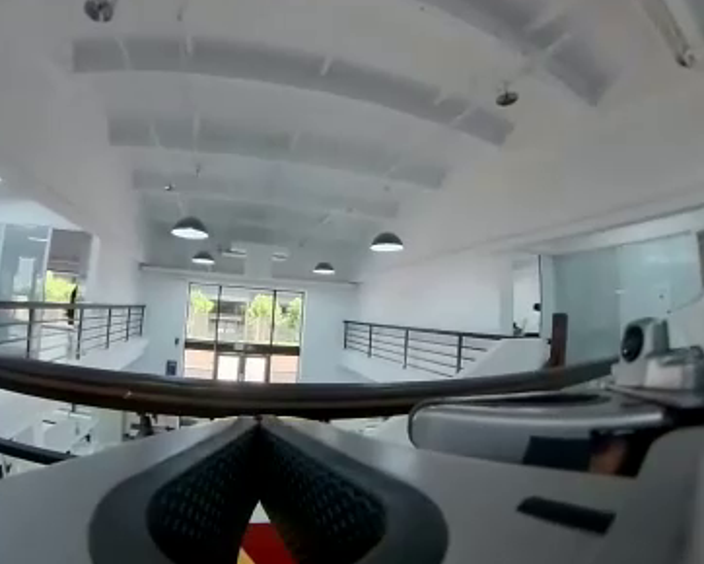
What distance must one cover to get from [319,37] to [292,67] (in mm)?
471

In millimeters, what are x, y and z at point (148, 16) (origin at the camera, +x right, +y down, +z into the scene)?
(-1517, -2332, 1554)

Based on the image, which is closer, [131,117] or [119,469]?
[119,469]

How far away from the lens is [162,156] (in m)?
3.39

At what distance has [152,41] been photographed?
181.0 cm

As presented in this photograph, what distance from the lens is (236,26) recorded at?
1961mm

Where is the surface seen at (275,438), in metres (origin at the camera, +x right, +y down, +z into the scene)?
(-0.024, 0.055, 0.093)

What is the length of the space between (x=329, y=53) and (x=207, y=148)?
2020 millimetres

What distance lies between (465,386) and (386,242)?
12.434 ft

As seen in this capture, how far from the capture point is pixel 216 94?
2.69m

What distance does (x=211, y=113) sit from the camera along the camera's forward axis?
2.97 m

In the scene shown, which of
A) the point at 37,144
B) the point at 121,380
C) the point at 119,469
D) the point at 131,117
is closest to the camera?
the point at 119,469

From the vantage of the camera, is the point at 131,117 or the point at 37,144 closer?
the point at 37,144

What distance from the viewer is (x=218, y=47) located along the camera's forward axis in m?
2.14

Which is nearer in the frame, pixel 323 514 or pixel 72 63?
pixel 323 514

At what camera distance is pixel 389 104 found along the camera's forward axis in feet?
10.27

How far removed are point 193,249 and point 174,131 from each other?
307.0 centimetres

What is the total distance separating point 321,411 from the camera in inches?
25.67

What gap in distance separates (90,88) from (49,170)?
3.510 feet

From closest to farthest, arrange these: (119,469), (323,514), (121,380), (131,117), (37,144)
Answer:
(119,469)
(323,514)
(121,380)
(37,144)
(131,117)

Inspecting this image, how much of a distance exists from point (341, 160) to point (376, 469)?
14.731 ft

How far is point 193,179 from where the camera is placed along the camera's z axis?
162.19 inches

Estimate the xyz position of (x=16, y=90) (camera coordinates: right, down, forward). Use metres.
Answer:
(-2.573, -1.663, 1.088)
